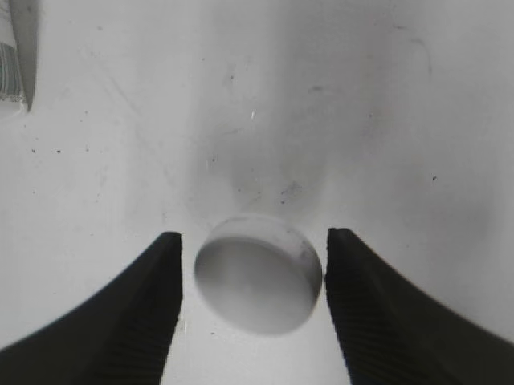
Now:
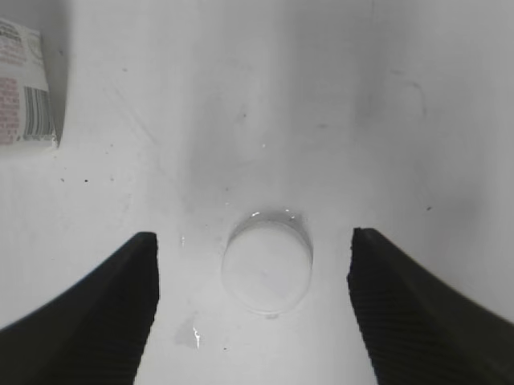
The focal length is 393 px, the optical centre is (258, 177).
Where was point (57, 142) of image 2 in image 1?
[26, 106]
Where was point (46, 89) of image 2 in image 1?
[14, 46]
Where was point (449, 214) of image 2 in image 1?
[456, 188]
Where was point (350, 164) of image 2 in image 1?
[348, 133]
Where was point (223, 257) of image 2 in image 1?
[209, 236]
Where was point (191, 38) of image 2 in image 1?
out of view
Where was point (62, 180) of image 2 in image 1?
[32, 150]
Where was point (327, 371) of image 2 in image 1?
[321, 360]
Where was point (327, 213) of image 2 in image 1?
[322, 188]
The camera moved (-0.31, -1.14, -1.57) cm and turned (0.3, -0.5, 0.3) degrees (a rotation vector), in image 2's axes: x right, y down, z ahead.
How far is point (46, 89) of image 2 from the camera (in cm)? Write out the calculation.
Match in image 1: (14, 46)
Lens distortion: small
Without the rotation = (14, 46) rotated by (-0.3, 0.5, -0.3) degrees = (18, 50)
Disparity in y = 50 - 89 = -39 px
Pixels from centre = 50 - 177 = -127 px
Depth = (focal length * move down - pixels from centre * move ahead) / disparity = (393 * (-1.14) - (-127) * (-1.57)) / (-39) = (-448.02 - 199.39) / (-39) = -647.41 / (-39) = 16.6 cm
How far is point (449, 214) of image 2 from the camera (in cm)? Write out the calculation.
Match in image 1: (456, 188)
Lens distortion: small
Without the rotation = (456, 188) rotated by (-0.3, 0.5, -0.3) degrees = (460, 189)
Disparity in y = 189 - 214 = -25 px
Pixels from centre = 189 - 177 = 12 px
Depth = (focal length * move down - pixels from centre * move ahead) / disparity = (393 * (-1.14) - 12 * (-1.57)) / (-25) = (-448.02 - (-18.84)) / (-25) = -429.18 / (-25) = 17.2 cm
